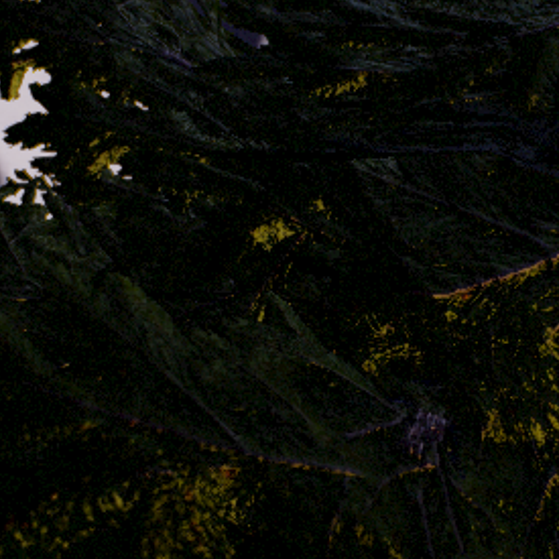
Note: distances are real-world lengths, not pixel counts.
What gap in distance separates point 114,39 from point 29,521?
194 centimetres

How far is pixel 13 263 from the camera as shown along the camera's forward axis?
110 inches

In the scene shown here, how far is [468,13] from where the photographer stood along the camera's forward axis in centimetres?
127

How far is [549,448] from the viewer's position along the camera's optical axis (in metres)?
1.03

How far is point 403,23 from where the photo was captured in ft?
5.78

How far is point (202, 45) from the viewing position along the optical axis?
2.61 m

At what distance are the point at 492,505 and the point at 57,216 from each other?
2.94 metres

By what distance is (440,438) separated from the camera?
84 cm

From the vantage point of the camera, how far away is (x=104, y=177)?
2.63 m

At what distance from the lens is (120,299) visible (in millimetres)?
752

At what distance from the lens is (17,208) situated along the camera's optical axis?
3.02 meters

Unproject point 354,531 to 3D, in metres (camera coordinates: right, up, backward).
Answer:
(0.08, -0.26, -0.65)

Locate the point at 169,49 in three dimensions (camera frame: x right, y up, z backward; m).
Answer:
(-0.34, 0.75, -2.27)

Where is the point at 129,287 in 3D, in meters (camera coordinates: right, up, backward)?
(-0.16, -0.01, -0.77)
